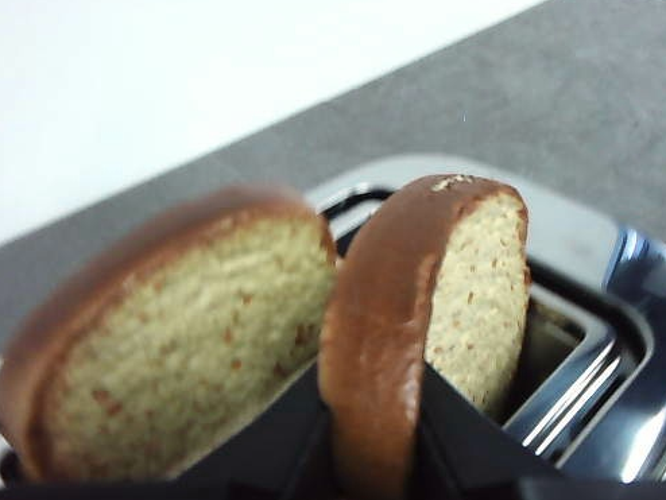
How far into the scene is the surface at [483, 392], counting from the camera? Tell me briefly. It's about 17.2 centimetres away.
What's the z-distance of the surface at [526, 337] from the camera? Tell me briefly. Maybe 18.8 centimetres.
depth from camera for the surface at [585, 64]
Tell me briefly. 73.1 centimetres, roughly.
